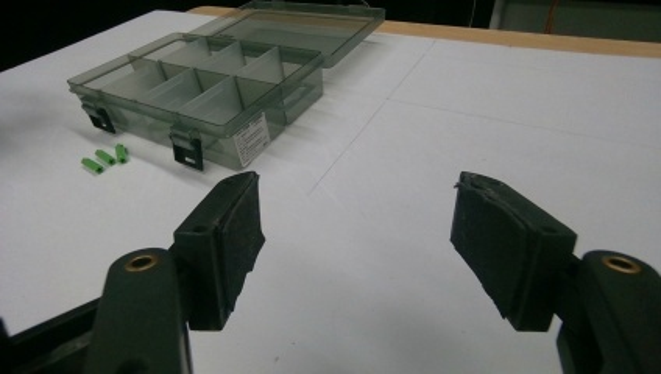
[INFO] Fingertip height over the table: 0.076 meters
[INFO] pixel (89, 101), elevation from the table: 0.032 meters
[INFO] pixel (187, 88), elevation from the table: 0.027 meters
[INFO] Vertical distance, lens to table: 0.159 meters
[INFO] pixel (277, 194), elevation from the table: 0.000 meters
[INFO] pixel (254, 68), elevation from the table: 0.037 meters
